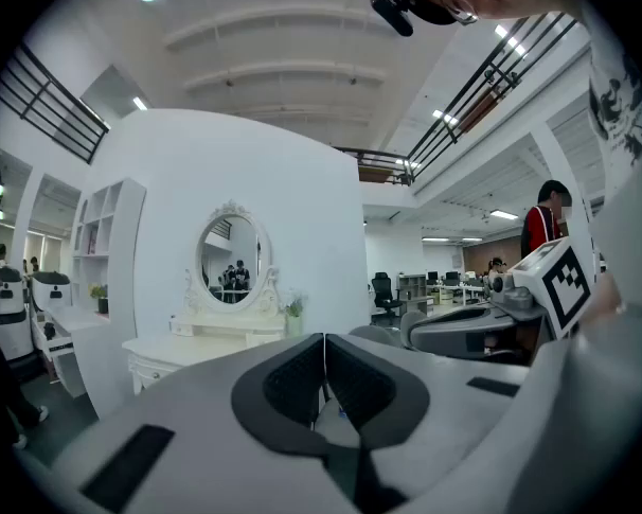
Distance of point x=387, y=217 from the lens? (Unit: meters) Digits only.

3.98

Looking at this photo, is point x=269, y=332 farther from the camera than point x=399, y=241?

no

Next: point x=425, y=328 or point x=418, y=288, which is closer to the camera?

point x=425, y=328

Which has the larger depth value, point x=356, y=137 or point x=178, y=295?

point x=356, y=137

How far does point x=387, y=217 sit from point x=356, y=137? (Unit: meters) Digits only.

2.42

